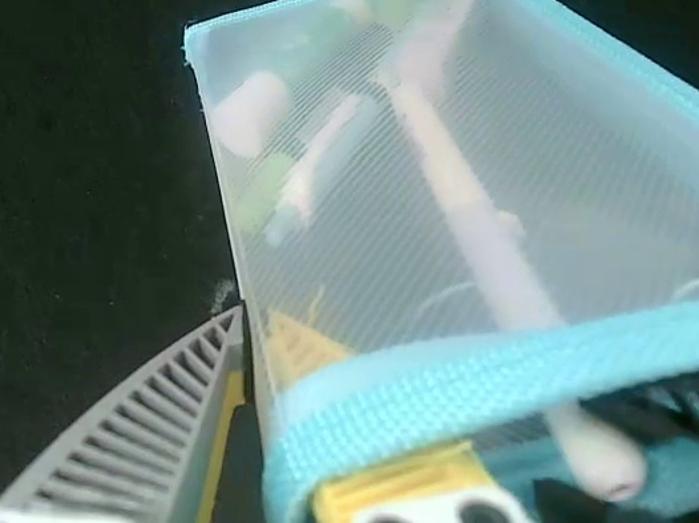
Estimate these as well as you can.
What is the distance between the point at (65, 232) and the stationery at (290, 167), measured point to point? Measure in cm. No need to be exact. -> Around 11 cm
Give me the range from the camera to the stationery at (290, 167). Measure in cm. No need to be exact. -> Around 22 cm
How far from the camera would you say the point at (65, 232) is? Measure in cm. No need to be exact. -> Around 25 cm
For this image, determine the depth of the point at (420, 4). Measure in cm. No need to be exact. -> Around 23 cm
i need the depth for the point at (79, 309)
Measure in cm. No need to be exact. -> Around 25 cm
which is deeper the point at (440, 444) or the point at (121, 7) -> The point at (121, 7)
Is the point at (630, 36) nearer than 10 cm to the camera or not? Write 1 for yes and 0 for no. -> 0
